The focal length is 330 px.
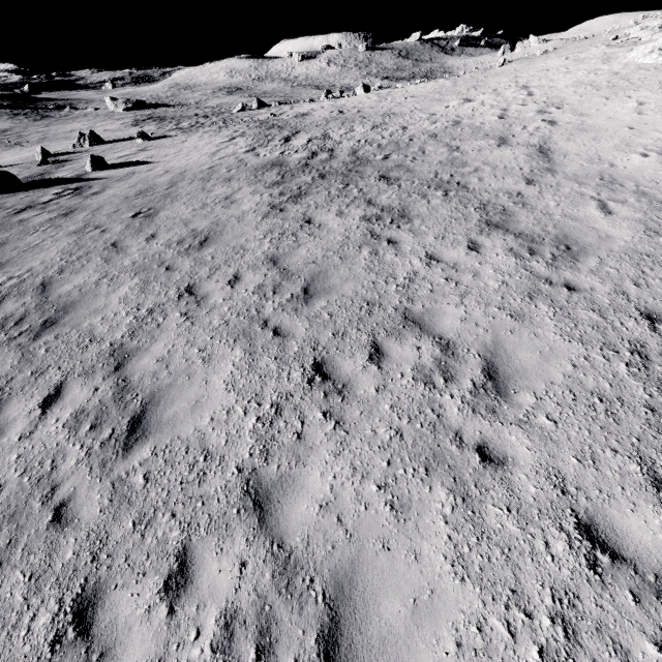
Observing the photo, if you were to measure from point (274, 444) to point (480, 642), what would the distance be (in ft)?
10.3

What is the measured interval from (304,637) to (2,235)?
1452 cm

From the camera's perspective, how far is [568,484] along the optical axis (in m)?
4.11

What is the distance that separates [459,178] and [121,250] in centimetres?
1086

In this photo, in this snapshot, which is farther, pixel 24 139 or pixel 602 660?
pixel 24 139

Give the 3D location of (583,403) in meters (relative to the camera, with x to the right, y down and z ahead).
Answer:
(3.67, 1.06, 4.81)

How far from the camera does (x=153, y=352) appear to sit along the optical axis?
6457mm

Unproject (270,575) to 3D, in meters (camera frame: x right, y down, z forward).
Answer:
(-0.70, 2.81, 3.81)

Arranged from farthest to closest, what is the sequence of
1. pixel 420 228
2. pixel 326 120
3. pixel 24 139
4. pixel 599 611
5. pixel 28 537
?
pixel 24 139 > pixel 326 120 > pixel 420 228 > pixel 28 537 > pixel 599 611

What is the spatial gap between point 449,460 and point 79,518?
16.5ft

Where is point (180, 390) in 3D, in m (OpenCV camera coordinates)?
(-2.62, 1.04, 5.77)

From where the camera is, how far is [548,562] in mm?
3609

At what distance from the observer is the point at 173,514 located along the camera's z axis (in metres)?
4.37

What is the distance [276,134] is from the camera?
21.3 metres

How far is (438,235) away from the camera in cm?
856

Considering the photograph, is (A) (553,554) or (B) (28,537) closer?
(A) (553,554)

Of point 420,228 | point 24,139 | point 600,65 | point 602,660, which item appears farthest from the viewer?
point 24,139

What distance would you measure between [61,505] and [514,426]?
6419 mm

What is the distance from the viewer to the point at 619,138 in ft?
37.2

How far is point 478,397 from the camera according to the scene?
511 cm

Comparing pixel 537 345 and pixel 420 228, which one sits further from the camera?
pixel 420 228

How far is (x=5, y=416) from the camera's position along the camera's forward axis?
5.70 m

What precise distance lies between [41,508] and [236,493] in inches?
107
